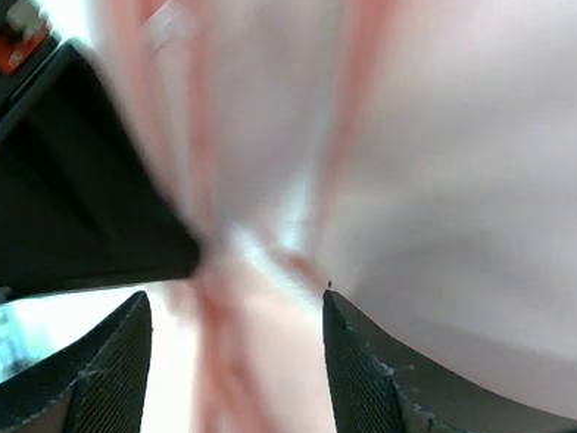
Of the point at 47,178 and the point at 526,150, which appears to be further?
the point at 47,178

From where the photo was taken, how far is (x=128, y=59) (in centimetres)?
19.6

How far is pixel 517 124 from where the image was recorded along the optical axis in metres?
0.11

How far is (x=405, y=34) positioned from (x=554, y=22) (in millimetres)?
30

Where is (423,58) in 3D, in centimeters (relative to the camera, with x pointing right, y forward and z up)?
(2.8, 12.3, 3.3)

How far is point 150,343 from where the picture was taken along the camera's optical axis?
138 mm

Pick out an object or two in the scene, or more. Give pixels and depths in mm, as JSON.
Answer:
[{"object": "napkin", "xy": [510, 96], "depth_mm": 113}]

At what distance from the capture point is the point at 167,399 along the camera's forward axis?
23.8 centimetres

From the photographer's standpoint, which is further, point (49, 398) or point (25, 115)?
point (25, 115)

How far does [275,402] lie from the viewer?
0.607ft

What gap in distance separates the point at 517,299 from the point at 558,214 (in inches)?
0.80

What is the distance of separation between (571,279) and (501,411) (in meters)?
0.04

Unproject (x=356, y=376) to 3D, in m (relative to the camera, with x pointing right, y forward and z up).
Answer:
(0.013, 0.107, -0.030)

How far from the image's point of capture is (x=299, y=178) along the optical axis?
0.16 m

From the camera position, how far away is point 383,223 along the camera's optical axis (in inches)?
5.53

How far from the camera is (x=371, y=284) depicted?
5.79 inches

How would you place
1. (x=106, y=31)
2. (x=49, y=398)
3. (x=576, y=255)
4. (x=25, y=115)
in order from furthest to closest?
(x=106, y=31) → (x=25, y=115) → (x=576, y=255) → (x=49, y=398)
